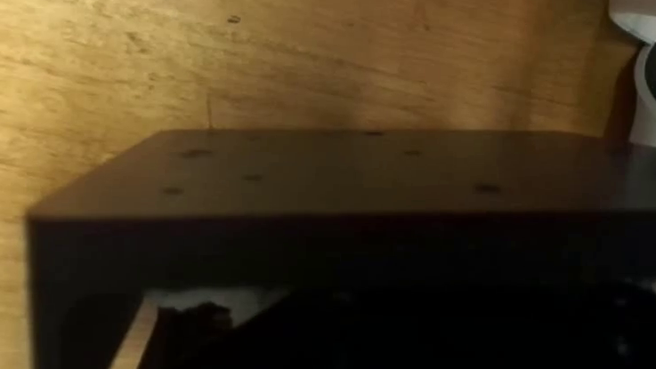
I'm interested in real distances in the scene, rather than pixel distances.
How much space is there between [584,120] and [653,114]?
0.026 metres

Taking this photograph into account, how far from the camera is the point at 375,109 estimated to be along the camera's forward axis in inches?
9.03

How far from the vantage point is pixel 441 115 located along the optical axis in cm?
23.7

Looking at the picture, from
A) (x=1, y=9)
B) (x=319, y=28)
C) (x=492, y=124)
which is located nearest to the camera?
(x=1, y=9)

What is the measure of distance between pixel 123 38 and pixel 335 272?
147mm

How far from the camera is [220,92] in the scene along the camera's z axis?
0.700 feet

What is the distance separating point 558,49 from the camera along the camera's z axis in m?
0.245

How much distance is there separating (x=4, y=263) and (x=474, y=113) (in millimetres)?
167

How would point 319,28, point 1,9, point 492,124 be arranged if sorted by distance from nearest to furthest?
point 1,9
point 319,28
point 492,124

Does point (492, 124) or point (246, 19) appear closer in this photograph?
point (246, 19)

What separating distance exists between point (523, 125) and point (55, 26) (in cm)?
16.6

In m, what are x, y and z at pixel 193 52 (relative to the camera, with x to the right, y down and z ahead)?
(-0.044, -0.043, 0.209)

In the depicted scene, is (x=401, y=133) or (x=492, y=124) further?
(x=492, y=124)

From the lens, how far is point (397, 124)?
0.764 ft

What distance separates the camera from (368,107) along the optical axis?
0.228 m

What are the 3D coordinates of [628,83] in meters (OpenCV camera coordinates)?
(0.117, -0.040, 0.255)

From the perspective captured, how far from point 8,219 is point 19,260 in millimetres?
14

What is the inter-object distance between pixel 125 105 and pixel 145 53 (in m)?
0.018

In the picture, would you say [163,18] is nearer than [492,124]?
Yes

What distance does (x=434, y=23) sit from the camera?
23.0 cm

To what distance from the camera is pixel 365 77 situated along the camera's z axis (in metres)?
0.226

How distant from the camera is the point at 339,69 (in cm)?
22.3

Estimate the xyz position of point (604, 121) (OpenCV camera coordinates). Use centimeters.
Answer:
(10.7, -2.5, 25.5)
